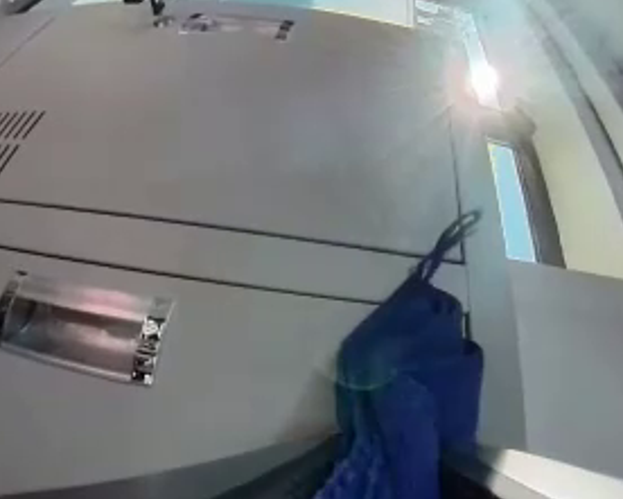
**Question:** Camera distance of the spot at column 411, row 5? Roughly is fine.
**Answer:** 213 cm

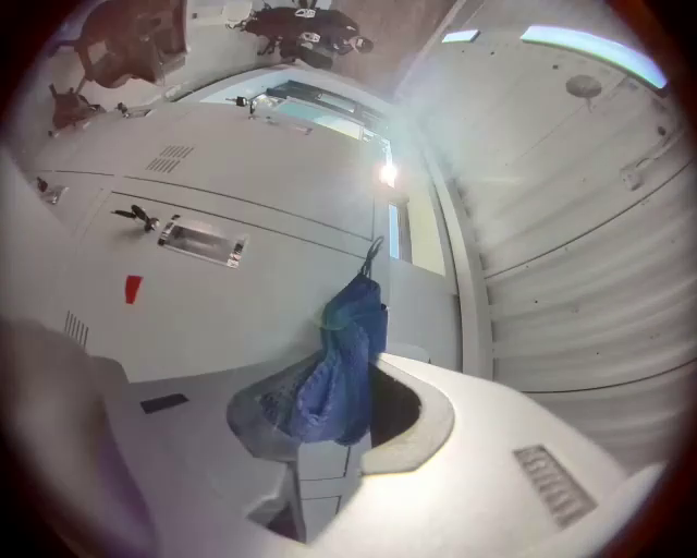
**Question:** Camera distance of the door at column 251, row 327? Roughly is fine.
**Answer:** 13 cm

